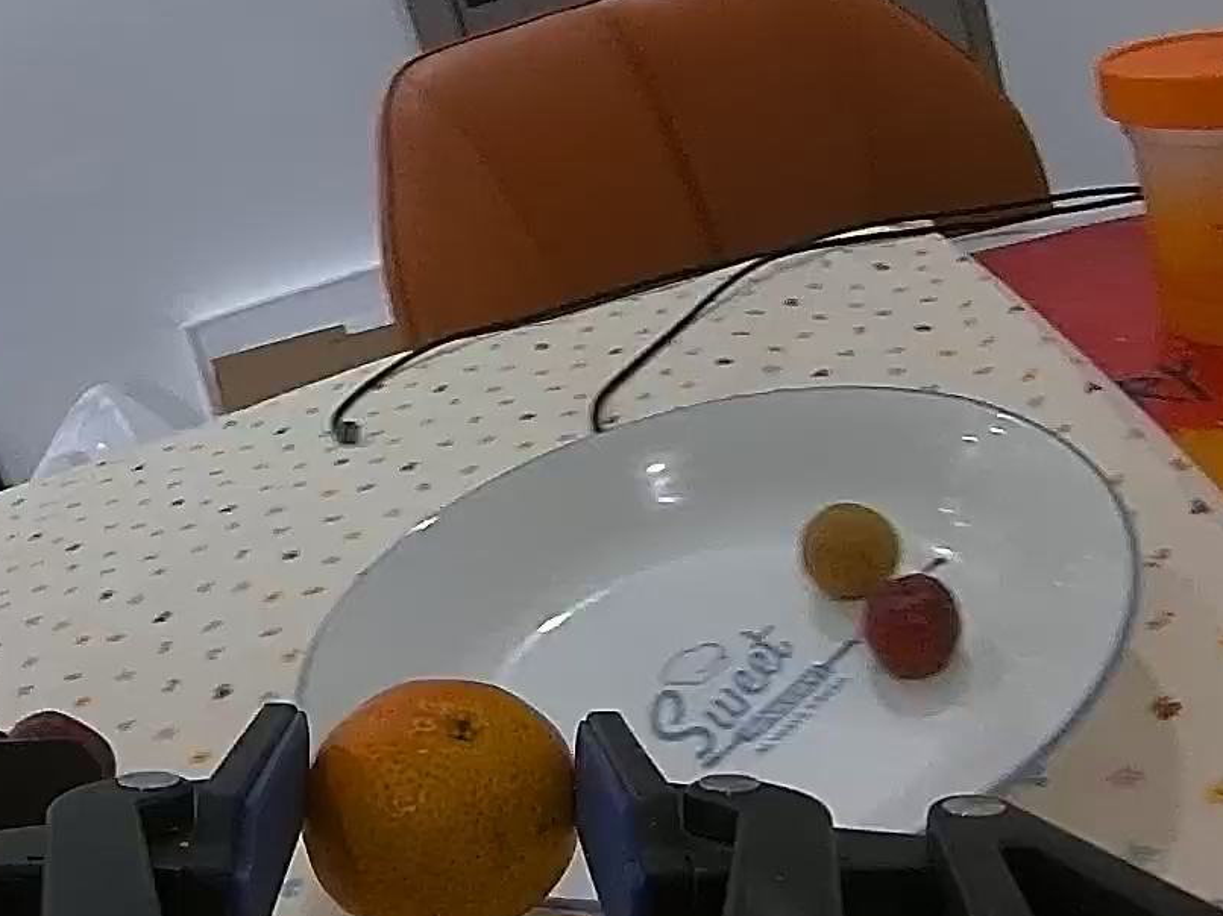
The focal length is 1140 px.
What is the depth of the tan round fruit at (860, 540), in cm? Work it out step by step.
True size ≈ 2.6 cm
Edges: (809, 577), (889, 521)
Apparent size = √((889 - 809)² + (577 - 521)²) = 98 px
Depth = focal length × true size / apparent size = 1140 × 2.6 / 98 = 30.2 cm
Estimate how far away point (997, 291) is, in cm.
44.3
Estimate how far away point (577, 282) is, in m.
0.71
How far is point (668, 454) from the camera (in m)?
0.35
